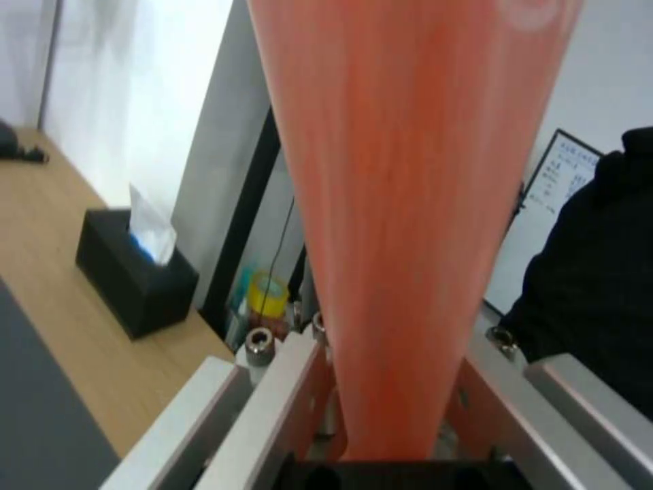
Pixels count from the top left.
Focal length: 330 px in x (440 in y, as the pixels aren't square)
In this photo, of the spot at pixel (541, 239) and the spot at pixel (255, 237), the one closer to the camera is the spot at pixel (255, 237).
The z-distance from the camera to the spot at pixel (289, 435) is 7.1 centimeters.
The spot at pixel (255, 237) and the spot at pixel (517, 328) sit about 69.9 centimeters from each other.
